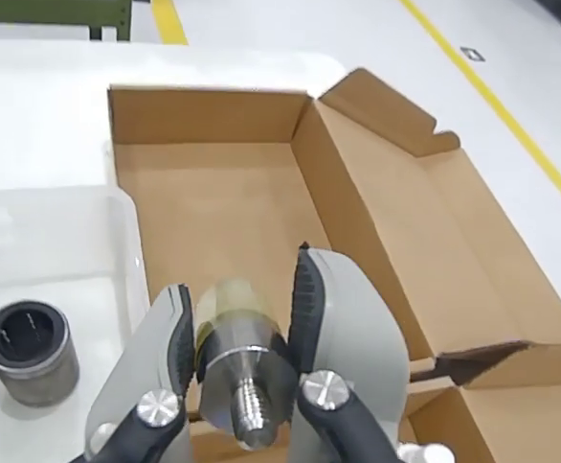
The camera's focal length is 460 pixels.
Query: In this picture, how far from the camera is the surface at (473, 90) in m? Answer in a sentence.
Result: I'd say 2.28 meters.
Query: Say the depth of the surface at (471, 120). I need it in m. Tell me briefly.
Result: Depth: 2.07 meters.
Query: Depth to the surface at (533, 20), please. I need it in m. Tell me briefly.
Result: 3.36 meters.
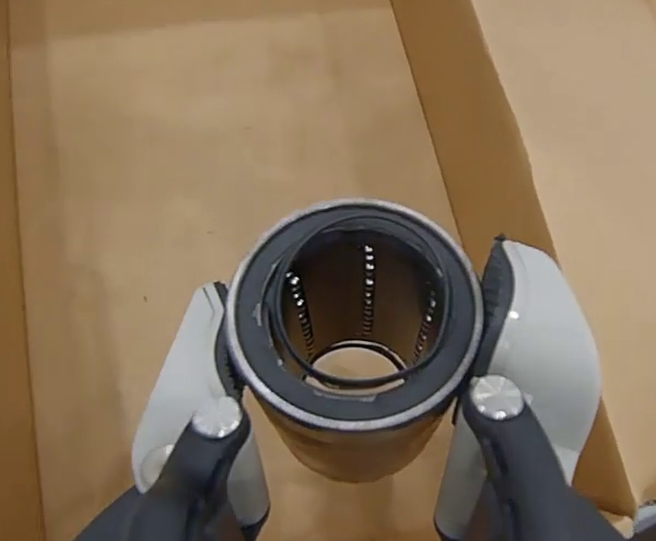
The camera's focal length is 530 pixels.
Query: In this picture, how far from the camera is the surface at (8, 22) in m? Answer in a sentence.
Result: I'd say 0.28 meters.
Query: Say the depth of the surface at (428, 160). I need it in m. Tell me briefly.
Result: Depth: 0.27 meters.
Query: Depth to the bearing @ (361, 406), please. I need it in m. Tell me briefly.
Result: 0.10 meters.
